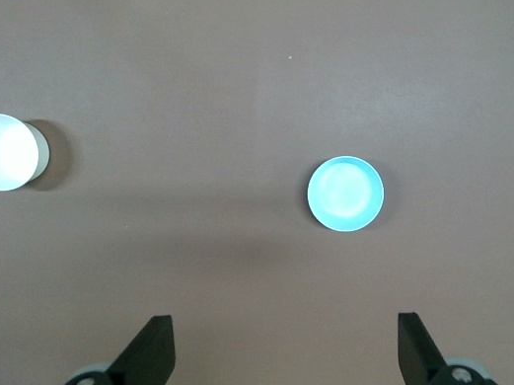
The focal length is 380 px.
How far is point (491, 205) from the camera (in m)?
0.651
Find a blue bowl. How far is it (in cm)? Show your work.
Pixel: (344, 192)
Edge pixels: (307, 194), (384, 194)
Apparent span = 384 - 307 = 77 px
Actual span ≈ 12.4 cm
Depth = focal length · actual span / apparent span = 380 · 12.4 / 77 = 61.2 cm
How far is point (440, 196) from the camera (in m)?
0.650
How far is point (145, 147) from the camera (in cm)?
64.3
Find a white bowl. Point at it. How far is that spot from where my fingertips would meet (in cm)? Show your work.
Where the fingertips would meet: at (286, 320), depth ≈ 16.4 cm
White bowl: at (10, 151), depth ≈ 61.4 cm
Ahead = object depth - fingertip depth = 61.4 - 16.4 = 45.0 cm
Right of the fingertips ≈ -47.8 cm
Down from the fingertips ≈ -10.8 cm
Distance = √(ahead² + right² + down²) = √(45.0² + (-47.8)² + (-10.8)²) = 66.5 cm
